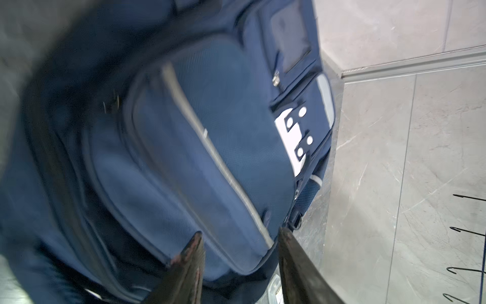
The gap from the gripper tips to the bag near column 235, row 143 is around 93 millimetres.
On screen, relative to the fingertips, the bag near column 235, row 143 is higher.
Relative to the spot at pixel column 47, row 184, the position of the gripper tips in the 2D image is lower.
